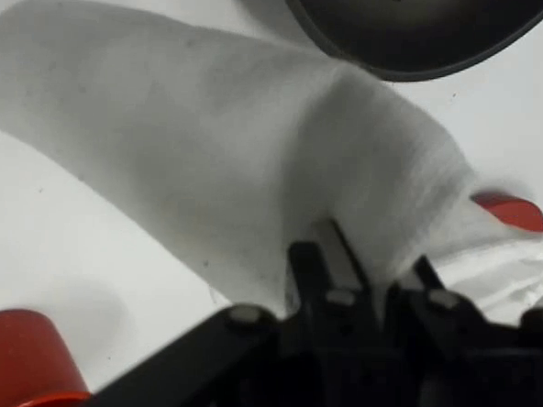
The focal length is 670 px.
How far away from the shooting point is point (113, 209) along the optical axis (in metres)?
0.423

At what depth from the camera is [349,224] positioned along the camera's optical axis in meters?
0.160

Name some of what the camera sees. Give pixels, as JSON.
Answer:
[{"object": "white cloth", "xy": [188, 111]}]

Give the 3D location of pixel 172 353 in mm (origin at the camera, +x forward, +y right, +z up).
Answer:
(111, -16, -25)

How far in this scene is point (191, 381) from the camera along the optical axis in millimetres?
103

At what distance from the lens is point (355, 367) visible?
0.337 ft

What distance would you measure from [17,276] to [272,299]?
290 millimetres

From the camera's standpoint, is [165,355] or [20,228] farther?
[20,228]

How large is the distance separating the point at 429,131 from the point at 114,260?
0.331 meters

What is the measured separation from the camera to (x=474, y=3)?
0.458 metres

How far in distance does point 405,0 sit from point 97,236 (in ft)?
0.831

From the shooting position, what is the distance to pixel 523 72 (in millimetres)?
590

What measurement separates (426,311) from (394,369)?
2.8 cm

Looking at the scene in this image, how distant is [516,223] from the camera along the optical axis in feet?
2.241

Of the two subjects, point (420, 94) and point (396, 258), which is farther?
point (420, 94)

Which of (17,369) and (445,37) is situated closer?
(17,369)

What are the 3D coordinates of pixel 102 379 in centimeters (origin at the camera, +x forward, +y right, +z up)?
(51.6, -13.2, -13.6)

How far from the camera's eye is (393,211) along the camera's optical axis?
0.508 feet
